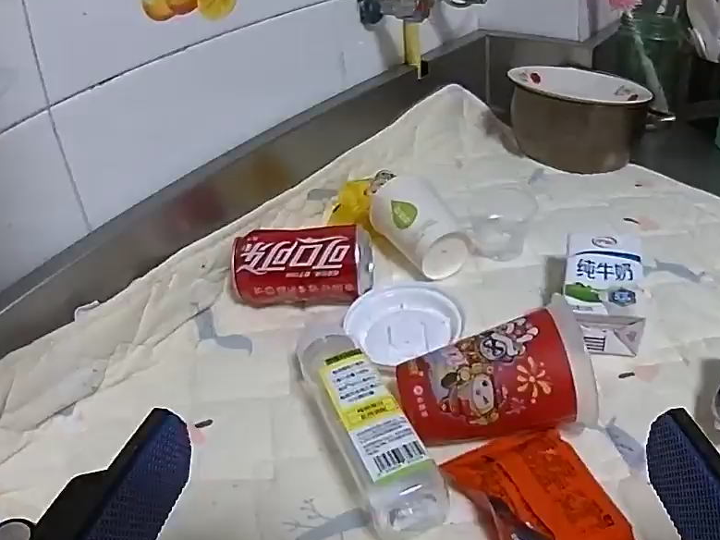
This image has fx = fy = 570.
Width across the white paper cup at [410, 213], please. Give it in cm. 5.6 centimetres.
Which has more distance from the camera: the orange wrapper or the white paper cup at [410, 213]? The white paper cup.
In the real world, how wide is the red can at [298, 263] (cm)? 6.1 centimetres.
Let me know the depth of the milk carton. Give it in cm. 44.1 centimetres.
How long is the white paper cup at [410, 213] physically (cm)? 10.2 centimetres.
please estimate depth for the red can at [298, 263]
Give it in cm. 44.6 centimetres.
